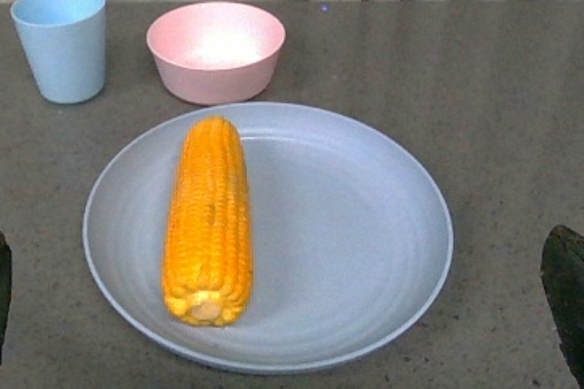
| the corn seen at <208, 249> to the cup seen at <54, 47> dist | 23.5cm. |
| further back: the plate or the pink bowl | The pink bowl. |
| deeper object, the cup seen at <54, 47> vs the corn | The cup. |
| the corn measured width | 4.7cm. |
